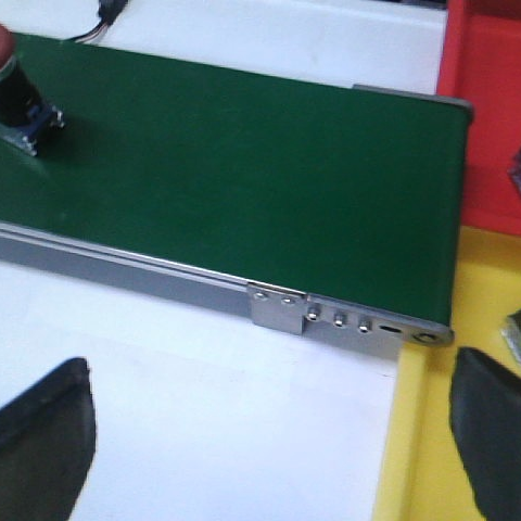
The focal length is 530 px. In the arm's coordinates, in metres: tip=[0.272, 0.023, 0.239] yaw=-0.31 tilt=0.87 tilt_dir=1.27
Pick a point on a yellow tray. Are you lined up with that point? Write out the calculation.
Yellow tray: pixel (505, 271)
Spot straight below the gripper: (288, 493)
Gap right in the image ~ 0.152 m
Gap up in the image ~ 0.136 m
Image right, in the arm's axes = (cos(yaw), sin(yaw)) = (cos(-0.31), sin(-0.31)) = (0.952, -0.305)
Image up, in the arm's axes = (-sin(yaw), cos(yaw)) = (0.305, 0.952)
Move = gap right * image right + gap up * image up = 0.152 * (0.952, -0.305) + 0.136 * (0.305, 0.952) = (0.186, 0.083) m
New position = tip + move = (0.272, 0.023) + (0.186, 0.083) = (0.458, 0.106) m
Length of the move = sqrt(0.186**2 + 0.083**2) = 0.204 m
Lined up (within 0.02 m)? 0.204 >= 0.02, so no
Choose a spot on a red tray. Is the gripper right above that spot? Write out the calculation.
Red tray: pixel (515, 53)
Spot straight below the gripper: (288, 493)
Gap right in the image ~ 0.201 m
Gap up in the image ~ 0.336 m
Image right, in the arm's axes = (cos(yaw), sin(yaw)) = (cos(-0.31), sin(-0.31)) = (0.952, -0.305)
Image up, in the arm's axes = (-sin(yaw), cos(yaw)) = (0.305, 0.952)
Move = gap right * image right + gap up * image up = 0.201 * (0.952, -0.305) + 0.336 * (0.305, 0.952) = (0.294, 0.259) m
New position = tip + move = (0.272, 0.023) + (0.294, 0.259) = (0.566, 0.282) m
Length of the move = sqrt(0.294**2 + 0.259**2) = 0.392 m
Lined up (within 0.02 m)? 0.392 >= 0.02, so no
